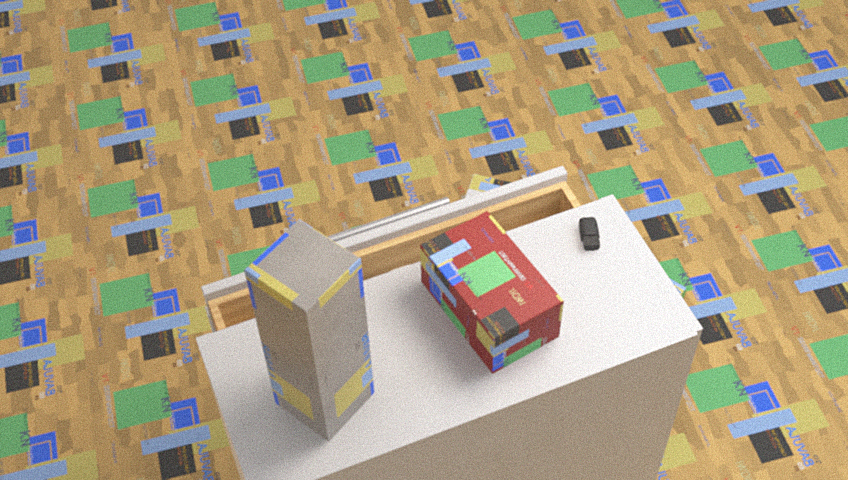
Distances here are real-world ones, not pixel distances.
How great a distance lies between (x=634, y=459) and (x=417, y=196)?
67.8 centimetres

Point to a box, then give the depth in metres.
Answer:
[491,291], 1.111 metres

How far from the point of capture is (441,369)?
1.134 m

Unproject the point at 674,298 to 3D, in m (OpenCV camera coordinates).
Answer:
(0.252, 0.059, 1.179)

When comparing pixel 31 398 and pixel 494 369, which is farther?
pixel 31 398

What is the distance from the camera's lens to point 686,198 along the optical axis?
6.119 ft

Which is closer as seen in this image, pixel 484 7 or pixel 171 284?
pixel 171 284

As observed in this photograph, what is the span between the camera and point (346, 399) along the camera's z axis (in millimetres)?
1071

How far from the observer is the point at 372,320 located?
117.0cm

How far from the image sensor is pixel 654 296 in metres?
1.182

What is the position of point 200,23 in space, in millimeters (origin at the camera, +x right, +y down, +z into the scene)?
(-407, -394, 2137)

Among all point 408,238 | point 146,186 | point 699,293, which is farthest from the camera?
point 146,186

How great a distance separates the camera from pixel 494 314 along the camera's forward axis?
1095 mm

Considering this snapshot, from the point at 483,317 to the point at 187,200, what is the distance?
91.0 cm

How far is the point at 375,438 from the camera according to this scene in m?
1.090

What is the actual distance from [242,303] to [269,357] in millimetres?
207

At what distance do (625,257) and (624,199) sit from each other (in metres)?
0.669

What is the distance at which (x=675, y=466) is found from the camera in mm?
1581
